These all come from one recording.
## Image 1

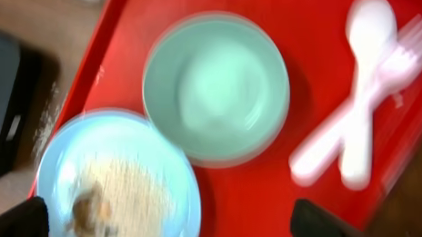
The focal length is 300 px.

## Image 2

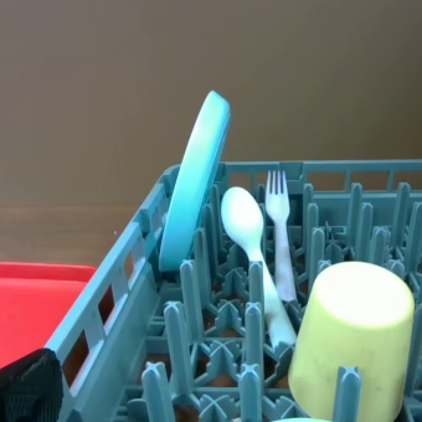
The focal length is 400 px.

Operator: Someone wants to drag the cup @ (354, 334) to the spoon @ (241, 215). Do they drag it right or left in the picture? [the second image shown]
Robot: Left.
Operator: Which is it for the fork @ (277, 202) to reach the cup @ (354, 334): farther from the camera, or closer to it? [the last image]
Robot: Closer.
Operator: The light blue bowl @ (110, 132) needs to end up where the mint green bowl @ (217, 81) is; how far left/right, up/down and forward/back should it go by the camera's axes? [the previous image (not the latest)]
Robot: 11.0 centimeters right; 5.2 centimeters up; 3.0 centimeters back.
